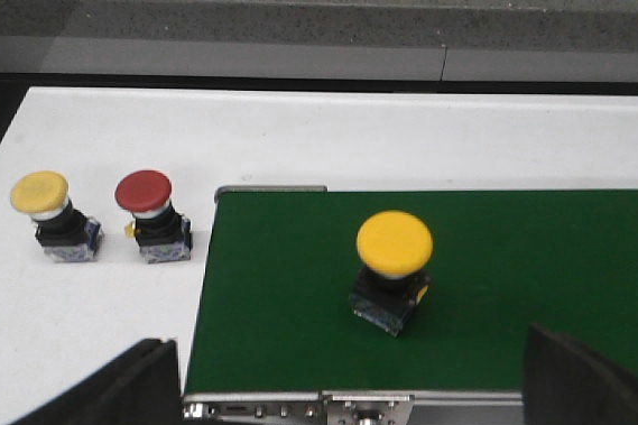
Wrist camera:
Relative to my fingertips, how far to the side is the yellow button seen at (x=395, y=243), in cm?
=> 2.7 cm to the right
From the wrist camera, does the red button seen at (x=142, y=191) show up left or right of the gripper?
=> left
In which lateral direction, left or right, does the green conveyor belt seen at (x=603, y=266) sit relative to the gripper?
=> right
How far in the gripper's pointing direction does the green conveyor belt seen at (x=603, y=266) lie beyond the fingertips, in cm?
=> around 23.0 cm
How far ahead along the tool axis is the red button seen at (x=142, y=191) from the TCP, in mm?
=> around 276 mm
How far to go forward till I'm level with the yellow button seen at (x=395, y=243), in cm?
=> around 17.3 cm
